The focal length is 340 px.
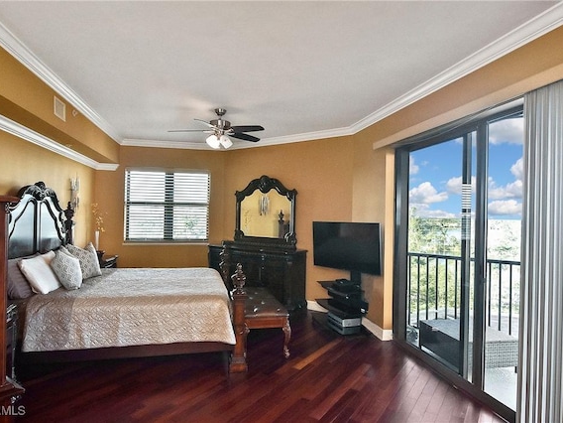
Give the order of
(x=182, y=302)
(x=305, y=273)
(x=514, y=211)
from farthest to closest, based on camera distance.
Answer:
(x=305, y=273)
(x=182, y=302)
(x=514, y=211)

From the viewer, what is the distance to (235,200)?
19.6ft

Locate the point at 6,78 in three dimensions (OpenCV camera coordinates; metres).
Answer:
(-1.99, -0.96, 2.39)

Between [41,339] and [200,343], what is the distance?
51.5 inches

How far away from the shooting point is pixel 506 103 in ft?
7.91

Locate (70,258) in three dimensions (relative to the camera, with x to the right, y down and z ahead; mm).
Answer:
(-2157, 482, 3382)

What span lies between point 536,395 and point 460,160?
6.18ft

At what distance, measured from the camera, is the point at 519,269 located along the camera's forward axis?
237 centimetres

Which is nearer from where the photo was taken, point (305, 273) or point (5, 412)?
point (5, 412)

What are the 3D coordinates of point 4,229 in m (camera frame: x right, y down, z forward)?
(-1.33, 0.09, 1.58)

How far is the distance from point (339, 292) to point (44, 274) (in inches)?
127

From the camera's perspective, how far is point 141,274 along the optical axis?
4.07m

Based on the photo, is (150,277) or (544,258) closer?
(544,258)

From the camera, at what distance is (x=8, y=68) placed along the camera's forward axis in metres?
2.40

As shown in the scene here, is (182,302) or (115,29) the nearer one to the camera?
(115,29)

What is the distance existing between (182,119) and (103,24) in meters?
2.26

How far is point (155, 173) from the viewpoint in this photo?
232 inches

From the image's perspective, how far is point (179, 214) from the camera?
600cm

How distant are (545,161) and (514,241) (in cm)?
76

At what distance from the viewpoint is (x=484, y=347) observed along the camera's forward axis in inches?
110

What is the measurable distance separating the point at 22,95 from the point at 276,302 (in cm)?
300

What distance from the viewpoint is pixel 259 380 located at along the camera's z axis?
2944 millimetres

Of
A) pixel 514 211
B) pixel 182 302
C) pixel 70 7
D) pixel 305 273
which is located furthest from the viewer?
pixel 305 273
